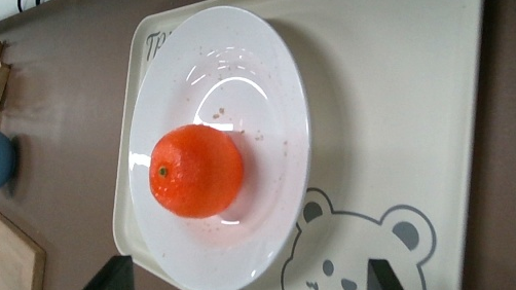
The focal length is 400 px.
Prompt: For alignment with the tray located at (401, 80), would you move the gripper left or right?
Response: Right.

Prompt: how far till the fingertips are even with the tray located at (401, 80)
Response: Approximately 9.1 cm.

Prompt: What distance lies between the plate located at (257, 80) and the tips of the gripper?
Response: Approximately 17.6 cm.

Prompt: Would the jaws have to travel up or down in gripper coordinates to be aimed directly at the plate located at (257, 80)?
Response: Up.

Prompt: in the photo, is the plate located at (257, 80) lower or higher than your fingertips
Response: Higher.

